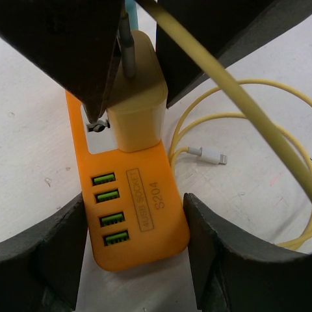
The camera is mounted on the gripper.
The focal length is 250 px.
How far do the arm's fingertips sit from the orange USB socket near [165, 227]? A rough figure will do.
0.03 m, roughly.
